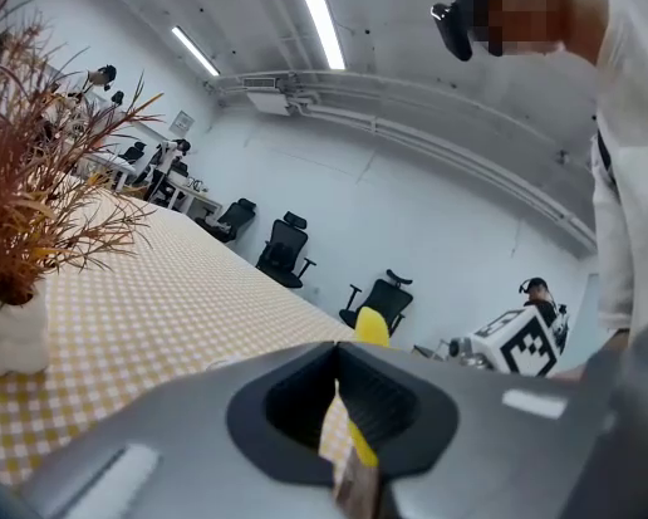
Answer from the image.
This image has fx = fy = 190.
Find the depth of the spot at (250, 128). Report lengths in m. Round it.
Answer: 3.3 metres
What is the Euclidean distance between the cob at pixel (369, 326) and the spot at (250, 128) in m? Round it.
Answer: 4.5 metres
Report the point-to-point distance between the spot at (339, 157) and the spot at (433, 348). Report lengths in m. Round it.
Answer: 3.0 metres
